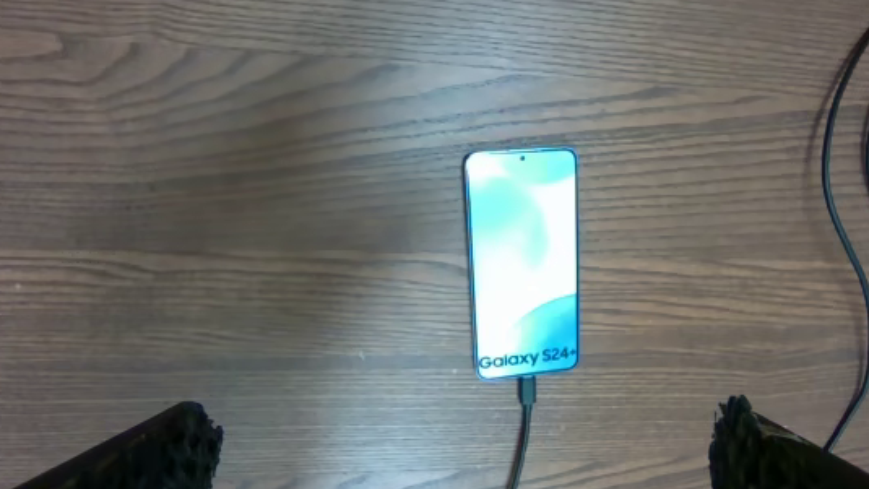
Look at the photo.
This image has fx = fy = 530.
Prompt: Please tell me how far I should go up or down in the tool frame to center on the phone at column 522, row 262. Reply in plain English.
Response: The up/down move of the end effector in its own frame that lines it up with the phone at column 522, row 262 is 9.5 centimeters down.

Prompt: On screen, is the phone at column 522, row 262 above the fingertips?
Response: Yes.

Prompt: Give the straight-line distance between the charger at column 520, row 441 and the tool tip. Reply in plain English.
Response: The charger at column 520, row 441 lies roughly 32.2 centimeters from the fingertips.

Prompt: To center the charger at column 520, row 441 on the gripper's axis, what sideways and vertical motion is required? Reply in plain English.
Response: The sideways and vertical offset from the gripper's axis to the charger at column 520, row 441 is 3.7 centimeters right and 23.3 centimeters down.

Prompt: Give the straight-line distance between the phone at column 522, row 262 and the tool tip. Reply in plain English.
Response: The phone at column 522, row 262 lies roughly 26.5 centimeters from the fingertips.

